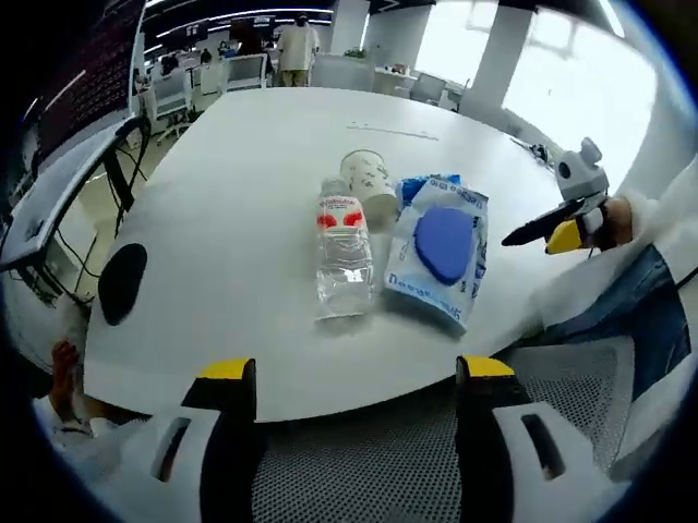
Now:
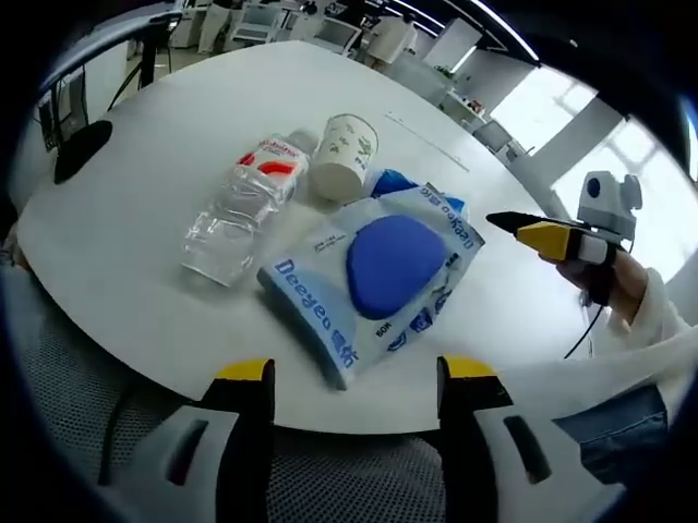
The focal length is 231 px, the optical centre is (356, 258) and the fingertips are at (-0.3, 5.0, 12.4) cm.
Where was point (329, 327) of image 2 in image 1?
[437, 301]
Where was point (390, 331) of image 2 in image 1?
[467, 286]
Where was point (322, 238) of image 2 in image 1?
[398, 249]
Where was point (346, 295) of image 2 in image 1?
[433, 278]
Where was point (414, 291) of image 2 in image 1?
[467, 253]
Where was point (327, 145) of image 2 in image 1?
[358, 182]
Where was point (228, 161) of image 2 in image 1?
[292, 228]
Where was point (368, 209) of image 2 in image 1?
[410, 215]
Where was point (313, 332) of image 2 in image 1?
[434, 308]
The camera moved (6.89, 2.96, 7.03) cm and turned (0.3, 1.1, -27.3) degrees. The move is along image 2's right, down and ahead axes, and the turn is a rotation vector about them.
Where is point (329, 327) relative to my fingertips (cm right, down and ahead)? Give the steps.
Match in image 1: (437, 301)
Lens distortion: too large to triangulate
Estimated depth: about 15.4 cm
Right of the camera: about -1.9 cm
Down from the camera: about 4.8 cm
From the fingertips = (right, down, depth) - fingertips = (-1.9, 4.8, 15.4) - (-0.3, 5.0, 12.4) = (-1.6, -0.2, 3.0) cm
Between the fingers? no
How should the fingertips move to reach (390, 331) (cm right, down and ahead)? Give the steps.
Match in image 1: (467, 286)
Lens distortion: too large to triangulate
Estimated depth: about 17.4 cm
Right of the camera: about 2.7 cm
Down from the camera: about 5.8 cm
From the fingertips = (right, down, depth) - fingertips = (2.7, 5.8, 17.4) - (-0.3, 5.0, 12.4) = (3.0, 0.8, 5.0) cm
Between the fingers? no
